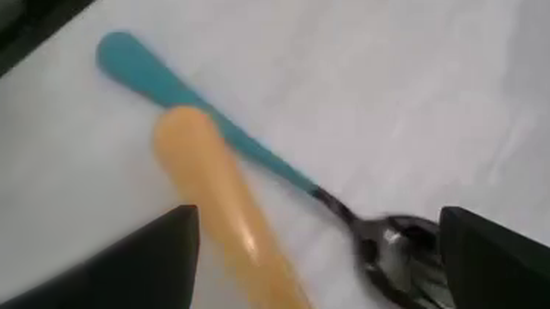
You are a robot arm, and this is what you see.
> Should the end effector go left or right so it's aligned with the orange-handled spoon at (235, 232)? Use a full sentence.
To reach the orange-handled spoon at (235, 232), the hand has to go left.
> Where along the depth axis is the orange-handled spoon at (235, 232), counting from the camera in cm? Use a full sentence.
The camera sees the orange-handled spoon at (235, 232) at a depth of 14.5 cm.
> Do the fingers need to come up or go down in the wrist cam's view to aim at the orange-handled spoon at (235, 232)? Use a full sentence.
Going by the hand-eye camera, the hand must shift toward the orange-handled spoon at (235, 232) down.
